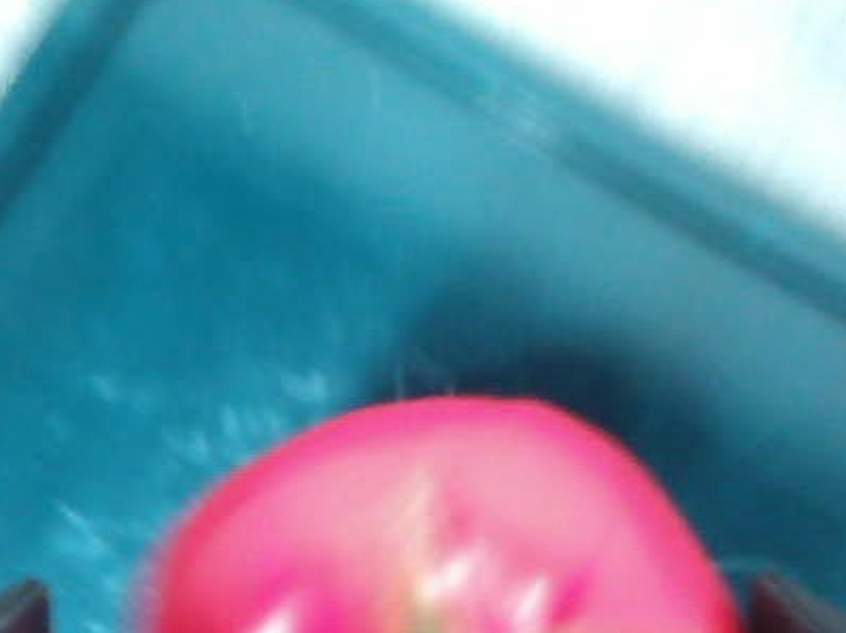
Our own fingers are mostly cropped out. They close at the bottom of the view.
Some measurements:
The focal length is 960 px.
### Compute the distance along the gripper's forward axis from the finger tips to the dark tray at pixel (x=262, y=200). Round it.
8 centimetres

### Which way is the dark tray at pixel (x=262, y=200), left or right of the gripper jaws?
Left

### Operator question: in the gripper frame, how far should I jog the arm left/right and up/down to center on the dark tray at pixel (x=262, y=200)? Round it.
Left 3 centimetres / up 4 centimetres

